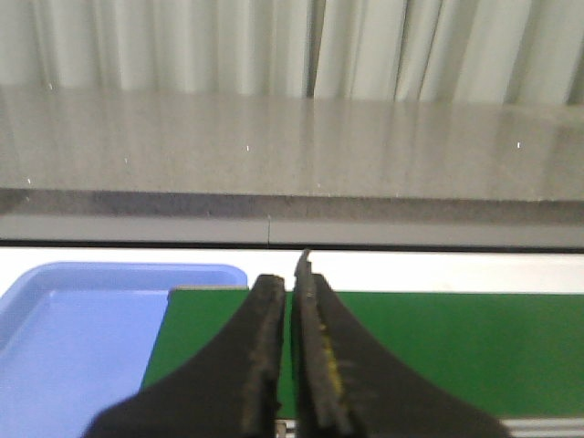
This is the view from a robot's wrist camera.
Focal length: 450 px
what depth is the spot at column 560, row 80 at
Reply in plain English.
The estimated depth of the spot at column 560, row 80 from the camera is 46.8 inches.

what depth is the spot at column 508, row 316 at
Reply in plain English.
The estimated depth of the spot at column 508, row 316 from the camera is 17.4 inches.

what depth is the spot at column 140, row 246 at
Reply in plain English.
The estimated depth of the spot at column 140, row 246 from the camera is 25.6 inches.

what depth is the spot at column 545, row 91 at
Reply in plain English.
The estimated depth of the spot at column 545, row 91 from the camera is 47.5 inches.

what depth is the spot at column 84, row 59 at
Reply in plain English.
The estimated depth of the spot at column 84, row 59 from the camera is 43.6 inches.

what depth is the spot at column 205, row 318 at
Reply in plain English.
The estimated depth of the spot at column 205, row 318 from the camera is 16.4 inches.

